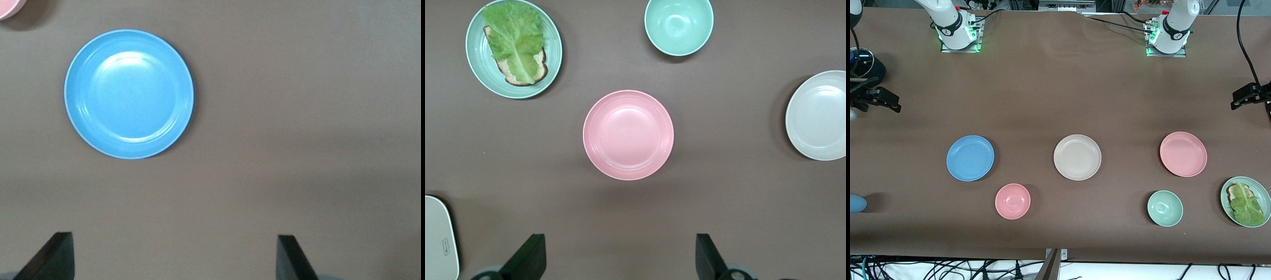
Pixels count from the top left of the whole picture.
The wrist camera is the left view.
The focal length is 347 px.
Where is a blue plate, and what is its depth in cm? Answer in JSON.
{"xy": [129, 93], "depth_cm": 53.8}
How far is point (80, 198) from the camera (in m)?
0.573
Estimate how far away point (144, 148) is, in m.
0.543
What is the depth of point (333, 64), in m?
0.526
